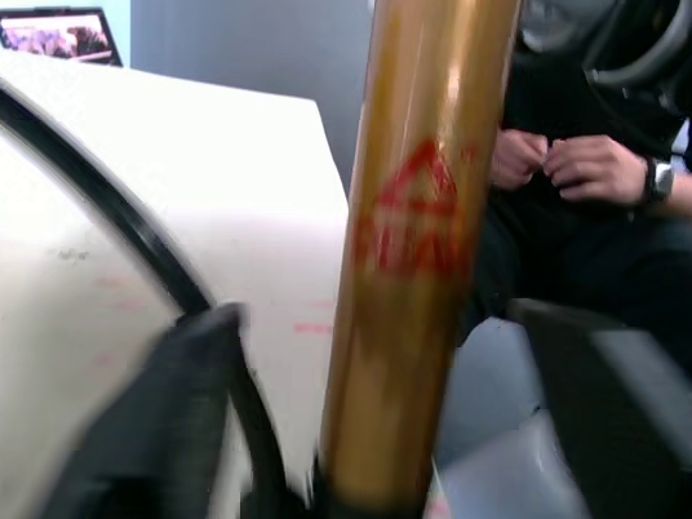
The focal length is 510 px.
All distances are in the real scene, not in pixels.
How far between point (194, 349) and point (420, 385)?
0.044 metres

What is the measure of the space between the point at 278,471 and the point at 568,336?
5.9 cm

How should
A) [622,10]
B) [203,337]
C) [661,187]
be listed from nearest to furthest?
[203,337], [622,10], [661,187]

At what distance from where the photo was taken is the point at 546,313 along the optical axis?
0.290 ft

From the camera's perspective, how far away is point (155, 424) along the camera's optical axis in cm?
6.1

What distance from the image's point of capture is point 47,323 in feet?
0.664

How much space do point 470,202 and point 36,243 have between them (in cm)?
23.5

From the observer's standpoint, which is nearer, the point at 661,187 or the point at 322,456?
the point at 322,456

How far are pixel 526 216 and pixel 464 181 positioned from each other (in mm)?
840

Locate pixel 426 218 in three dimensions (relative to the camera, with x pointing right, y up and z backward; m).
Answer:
(0.014, 0.007, -0.092)

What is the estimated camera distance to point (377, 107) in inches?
3.42

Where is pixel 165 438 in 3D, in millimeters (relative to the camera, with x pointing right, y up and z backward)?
(-22, -22, -61)

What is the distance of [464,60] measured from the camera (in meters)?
0.086

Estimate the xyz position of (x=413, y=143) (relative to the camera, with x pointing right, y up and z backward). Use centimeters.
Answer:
(1.2, 2.0, -8.9)

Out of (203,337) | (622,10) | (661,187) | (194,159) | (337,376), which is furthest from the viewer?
(661,187)

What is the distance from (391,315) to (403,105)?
3.9 cm

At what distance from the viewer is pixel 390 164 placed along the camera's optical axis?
0.091 m

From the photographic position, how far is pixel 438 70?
0.085 metres

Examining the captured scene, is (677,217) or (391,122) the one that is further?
(677,217)

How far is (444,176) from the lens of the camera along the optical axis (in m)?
0.091

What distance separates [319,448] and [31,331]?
0.154 metres

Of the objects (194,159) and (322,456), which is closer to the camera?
(322,456)

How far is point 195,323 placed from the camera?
0.085m
